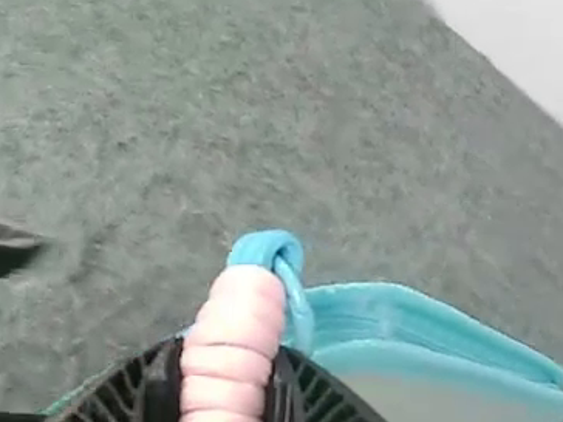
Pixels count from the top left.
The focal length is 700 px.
Q: How far from the camera would you say point <118, 359> is?
[A] 344 millimetres
[B] 175 millimetres
A: A
Q: How far from the camera would you say point <378, 370> is?
[A] 135 millimetres
[B] 200 millimetres
A: B
Q: How far from the camera would you say point <390, 124> is?
[A] 925 millimetres
[B] 441 millimetres
[C] 100 millimetres
[D] 211 millimetres
A: B
Q: How far from the camera would you say point <277, 178> is?
[A] 405 millimetres
[B] 1466 millimetres
[C] 771 millimetres
A: A
Q: How far from the camera would you say point <447, 257> is?
[A] 262 millimetres
[B] 665 millimetres
[C] 417 millimetres
A: C
